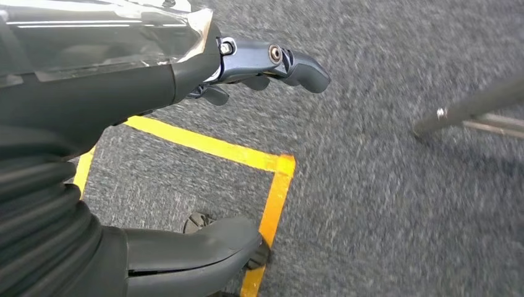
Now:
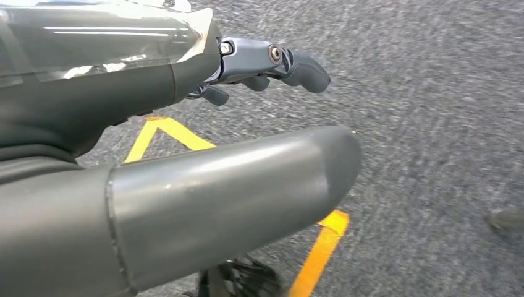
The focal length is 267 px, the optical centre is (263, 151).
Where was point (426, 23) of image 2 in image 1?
out of view
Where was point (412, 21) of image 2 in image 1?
out of view
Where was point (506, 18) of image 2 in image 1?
out of view
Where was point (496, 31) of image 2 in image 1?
out of view
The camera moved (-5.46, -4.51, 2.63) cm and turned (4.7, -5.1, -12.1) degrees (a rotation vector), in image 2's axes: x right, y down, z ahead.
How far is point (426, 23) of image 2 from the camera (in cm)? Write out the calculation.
Same point in image 1: out of view, so can't triangulate
Depth ≈ 47.6 cm
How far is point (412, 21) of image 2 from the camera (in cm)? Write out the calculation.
Same point in image 1: out of view, so can't triangulate
Depth ≈ 48.1 cm
